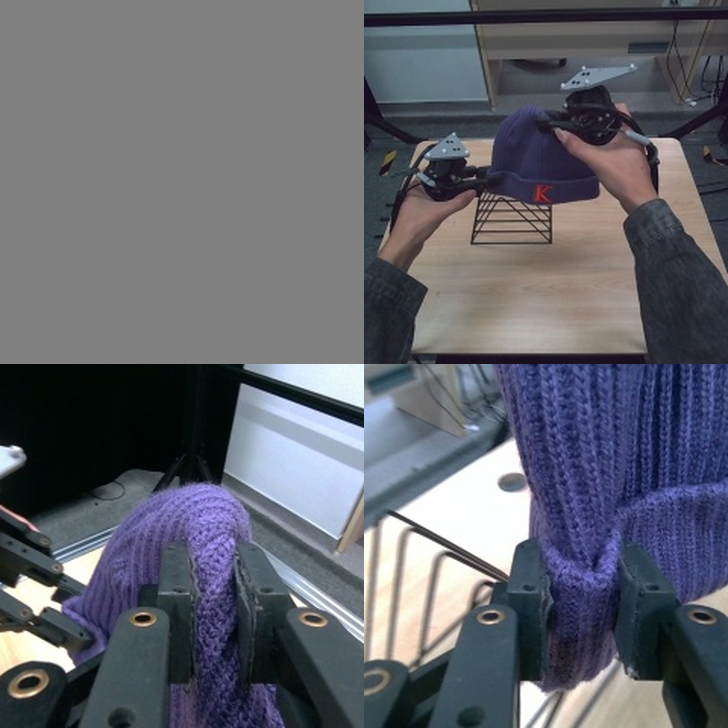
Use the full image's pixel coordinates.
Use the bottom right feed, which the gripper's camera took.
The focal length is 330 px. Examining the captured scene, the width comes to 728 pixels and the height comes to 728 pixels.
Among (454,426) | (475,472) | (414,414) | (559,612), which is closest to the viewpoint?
(559,612)

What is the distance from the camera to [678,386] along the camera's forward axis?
0.094 meters

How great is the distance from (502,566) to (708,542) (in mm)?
304

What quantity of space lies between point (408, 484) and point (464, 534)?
3.799ft

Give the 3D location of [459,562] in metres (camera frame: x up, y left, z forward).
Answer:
(-0.020, 0.108, 0.406)

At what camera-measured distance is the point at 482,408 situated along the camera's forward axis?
6.057 ft

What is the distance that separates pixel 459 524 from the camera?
0.451 m

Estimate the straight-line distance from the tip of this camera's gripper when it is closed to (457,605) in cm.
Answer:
28.0

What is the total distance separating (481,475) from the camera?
523 mm

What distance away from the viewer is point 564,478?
0.080m

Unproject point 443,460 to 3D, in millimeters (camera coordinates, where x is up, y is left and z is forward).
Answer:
(411, 493, 1572)

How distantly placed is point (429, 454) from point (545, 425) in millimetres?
1688

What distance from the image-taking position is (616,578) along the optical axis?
8.7 cm

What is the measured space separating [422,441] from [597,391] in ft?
5.893

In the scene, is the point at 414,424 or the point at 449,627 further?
the point at 414,424

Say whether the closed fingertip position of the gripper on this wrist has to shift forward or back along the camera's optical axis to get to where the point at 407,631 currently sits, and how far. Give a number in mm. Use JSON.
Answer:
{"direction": "forward", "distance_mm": 230}

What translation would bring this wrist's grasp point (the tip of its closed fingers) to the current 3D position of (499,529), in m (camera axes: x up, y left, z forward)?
(0.029, 0.071, 0.330)

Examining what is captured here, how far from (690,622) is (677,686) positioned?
1.4 cm

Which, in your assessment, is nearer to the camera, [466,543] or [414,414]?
[466,543]

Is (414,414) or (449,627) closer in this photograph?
(449,627)

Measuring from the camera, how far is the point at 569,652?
0.310 feet

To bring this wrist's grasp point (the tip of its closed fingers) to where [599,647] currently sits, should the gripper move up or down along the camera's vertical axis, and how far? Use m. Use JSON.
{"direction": "down", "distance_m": 0.022}

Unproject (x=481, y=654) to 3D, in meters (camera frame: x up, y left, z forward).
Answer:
(-0.020, 0.012, 0.059)

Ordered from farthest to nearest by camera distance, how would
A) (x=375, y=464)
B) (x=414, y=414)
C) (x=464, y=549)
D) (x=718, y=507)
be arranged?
1. (x=414, y=414)
2. (x=375, y=464)
3. (x=464, y=549)
4. (x=718, y=507)

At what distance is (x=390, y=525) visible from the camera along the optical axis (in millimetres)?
449

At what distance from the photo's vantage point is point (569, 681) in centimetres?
10.2

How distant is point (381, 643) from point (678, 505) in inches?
13.13
